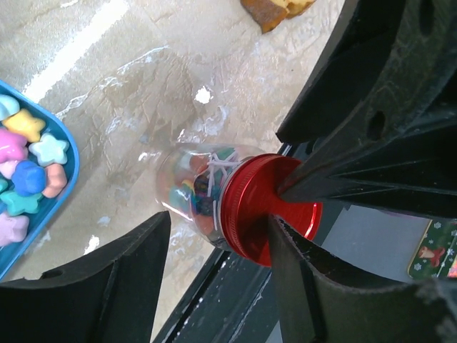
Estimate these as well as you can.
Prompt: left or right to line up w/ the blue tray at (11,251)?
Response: left

